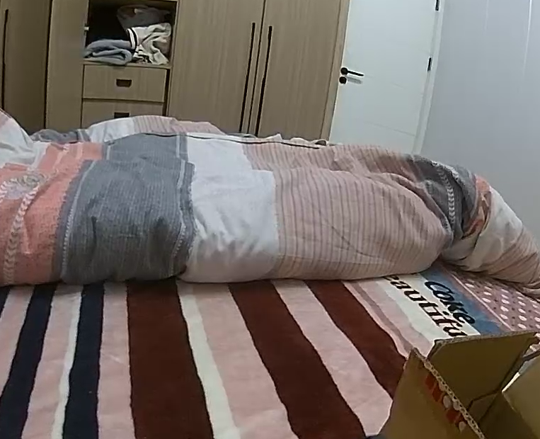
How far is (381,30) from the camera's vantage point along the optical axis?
2783mm

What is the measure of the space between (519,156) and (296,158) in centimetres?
188.1

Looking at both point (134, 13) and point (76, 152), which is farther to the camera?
point (134, 13)

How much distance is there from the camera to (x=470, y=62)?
2598 millimetres

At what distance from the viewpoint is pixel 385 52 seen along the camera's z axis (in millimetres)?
2853

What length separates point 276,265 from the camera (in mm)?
675

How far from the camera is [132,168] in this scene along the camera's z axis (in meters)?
0.665

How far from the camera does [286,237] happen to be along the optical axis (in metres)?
0.681

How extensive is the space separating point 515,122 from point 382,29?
3.568 ft

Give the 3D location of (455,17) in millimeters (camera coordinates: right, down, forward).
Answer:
(1395, -1497, 2704)

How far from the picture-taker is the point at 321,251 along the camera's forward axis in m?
0.712

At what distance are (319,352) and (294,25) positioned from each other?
196.9 centimetres

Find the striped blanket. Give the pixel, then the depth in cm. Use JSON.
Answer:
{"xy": [99, 435], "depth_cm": 33.0}

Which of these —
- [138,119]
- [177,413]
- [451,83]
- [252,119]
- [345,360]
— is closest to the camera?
[177,413]

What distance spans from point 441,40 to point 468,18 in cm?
33.2

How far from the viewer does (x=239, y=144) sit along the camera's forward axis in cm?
108.1

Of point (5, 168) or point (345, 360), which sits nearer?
point (345, 360)

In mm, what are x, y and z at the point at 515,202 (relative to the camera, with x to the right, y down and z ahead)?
(1443, -175, 2251)
